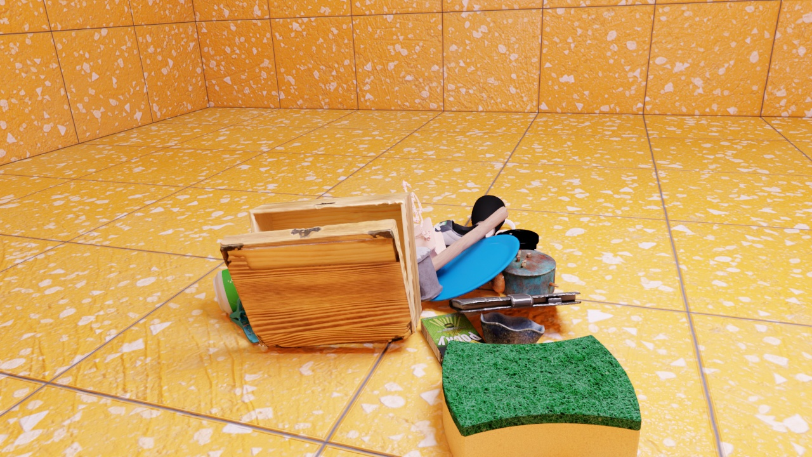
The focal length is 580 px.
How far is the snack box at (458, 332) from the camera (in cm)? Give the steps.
Opposite edges: (427, 342), (470, 321)
Physical span: about 8.1 cm
Apparent span = sqrt((470 - 427)^2 + (342 - 321)^2) = 48 px
Distance = focal length * physical span / apparent span = 580 * 8.1 / 48 = 97.9 cm
